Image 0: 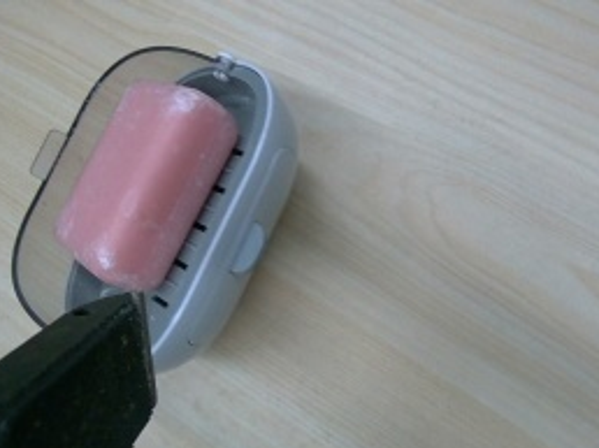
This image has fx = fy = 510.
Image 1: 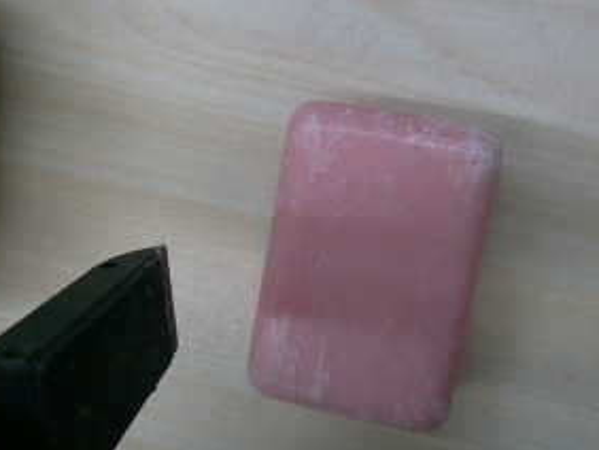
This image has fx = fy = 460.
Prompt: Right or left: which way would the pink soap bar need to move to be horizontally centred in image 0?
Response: right

